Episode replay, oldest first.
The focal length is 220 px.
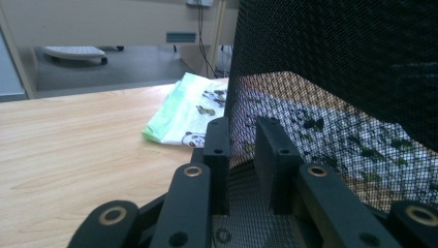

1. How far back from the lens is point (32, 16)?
41.7 inches
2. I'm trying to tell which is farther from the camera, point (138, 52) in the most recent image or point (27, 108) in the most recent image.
point (138, 52) in the most recent image
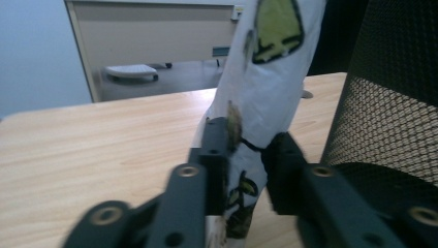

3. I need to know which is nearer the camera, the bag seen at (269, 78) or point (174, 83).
the bag seen at (269, 78)
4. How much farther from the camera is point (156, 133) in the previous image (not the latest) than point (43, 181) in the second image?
2.7 inches
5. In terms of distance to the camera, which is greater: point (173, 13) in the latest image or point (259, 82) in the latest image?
point (173, 13) in the latest image
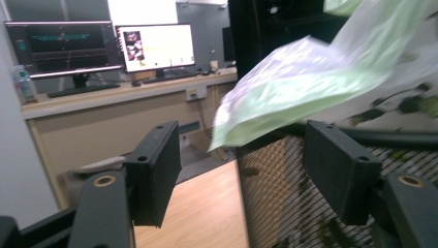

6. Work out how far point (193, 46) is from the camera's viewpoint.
75.2 inches
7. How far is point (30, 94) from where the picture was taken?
47.4 inches
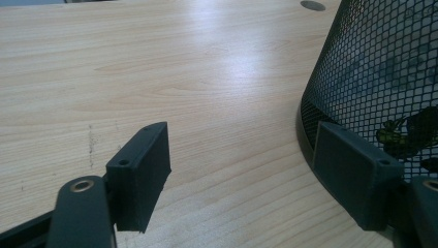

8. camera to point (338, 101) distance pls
6.5 inches
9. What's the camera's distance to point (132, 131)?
7.4 inches
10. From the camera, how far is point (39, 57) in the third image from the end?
44.8 inches
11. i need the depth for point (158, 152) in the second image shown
11.9 inches
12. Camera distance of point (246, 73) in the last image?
10.1 inches
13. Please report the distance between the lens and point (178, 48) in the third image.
72.9 inches
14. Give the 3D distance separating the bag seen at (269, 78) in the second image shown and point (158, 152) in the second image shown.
9.9 inches
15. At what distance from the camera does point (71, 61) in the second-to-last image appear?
59.9 inches
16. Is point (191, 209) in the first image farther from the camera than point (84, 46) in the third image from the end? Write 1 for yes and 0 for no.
0
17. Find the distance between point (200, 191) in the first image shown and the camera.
2.5 inches
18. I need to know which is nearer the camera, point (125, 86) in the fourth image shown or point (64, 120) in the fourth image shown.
point (64, 120) in the fourth image shown
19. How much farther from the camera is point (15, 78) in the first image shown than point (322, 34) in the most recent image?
31.0 inches
